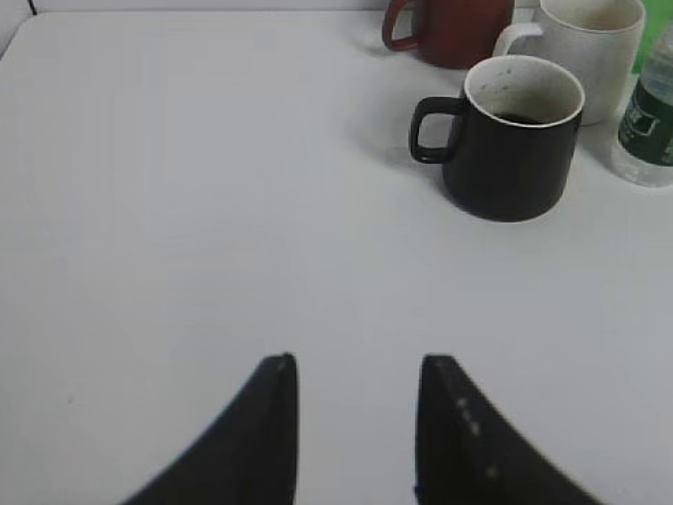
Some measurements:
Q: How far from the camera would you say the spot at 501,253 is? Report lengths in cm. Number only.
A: 46.0
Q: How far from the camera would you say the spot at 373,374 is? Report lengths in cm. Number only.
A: 39.7
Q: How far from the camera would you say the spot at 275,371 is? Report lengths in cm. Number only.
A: 11.0
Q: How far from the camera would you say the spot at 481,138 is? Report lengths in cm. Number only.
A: 44.1
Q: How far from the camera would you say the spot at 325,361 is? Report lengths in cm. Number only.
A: 40.3
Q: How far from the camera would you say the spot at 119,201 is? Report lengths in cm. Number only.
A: 49.0
